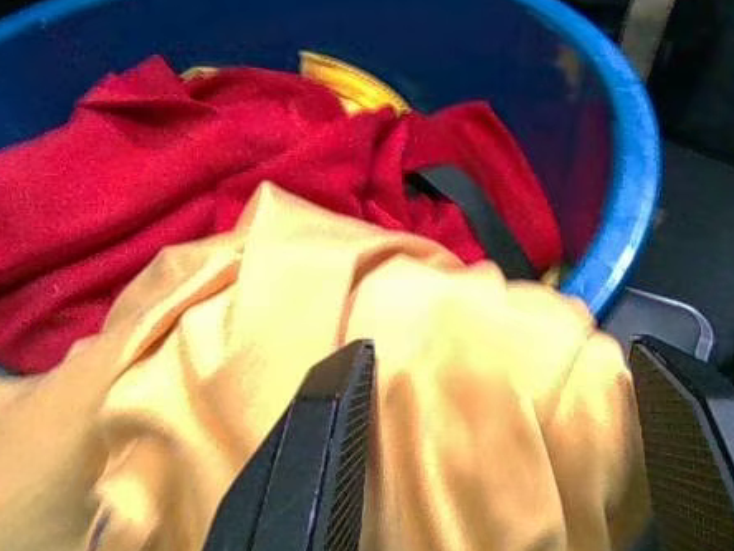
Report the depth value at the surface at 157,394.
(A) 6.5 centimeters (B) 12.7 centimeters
(B) 12.7 centimeters
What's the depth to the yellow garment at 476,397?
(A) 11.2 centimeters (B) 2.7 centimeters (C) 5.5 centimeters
(A) 11.2 centimeters
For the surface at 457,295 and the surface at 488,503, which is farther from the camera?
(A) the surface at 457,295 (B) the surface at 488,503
(A) the surface at 457,295
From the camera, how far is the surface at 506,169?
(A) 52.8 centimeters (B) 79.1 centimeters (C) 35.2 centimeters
(C) 35.2 centimeters
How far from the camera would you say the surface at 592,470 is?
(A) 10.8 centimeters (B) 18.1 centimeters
(A) 10.8 centimeters
